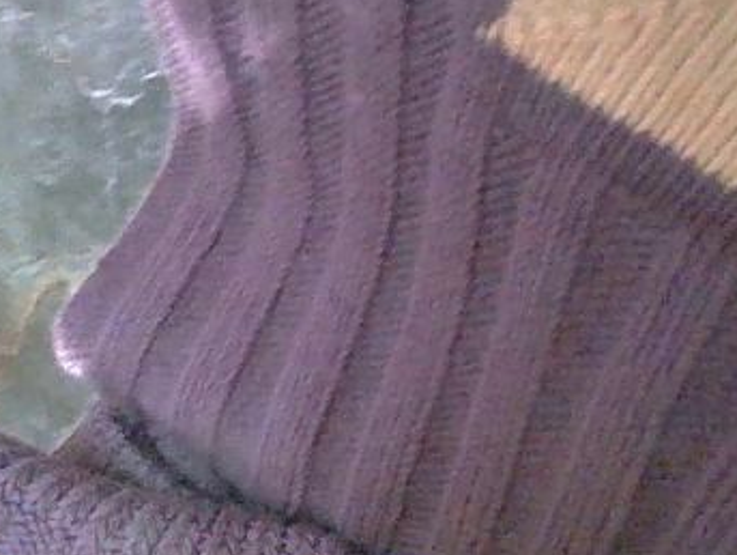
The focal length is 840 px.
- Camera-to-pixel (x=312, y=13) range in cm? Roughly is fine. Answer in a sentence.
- The camera sees pixel (x=312, y=13) at a depth of 9 cm.
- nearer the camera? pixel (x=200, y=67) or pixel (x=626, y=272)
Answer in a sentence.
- The nearer to the camera, of pixel (x=200, y=67) and pixel (x=626, y=272), is pixel (x=626, y=272).
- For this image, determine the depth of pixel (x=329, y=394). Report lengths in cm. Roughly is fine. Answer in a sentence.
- By my estimate, pixel (x=329, y=394) is 9 cm from the camera.
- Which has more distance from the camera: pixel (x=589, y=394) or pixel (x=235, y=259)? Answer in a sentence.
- Measured from the camera, the farther of pixel (x=235, y=259) and pixel (x=589, y=394) is pixel (x=235, y=259).
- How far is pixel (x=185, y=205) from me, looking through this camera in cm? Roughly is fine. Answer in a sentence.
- Relative to the camera, pixel (x=185, y=205) sits at a depth of 10 cm.
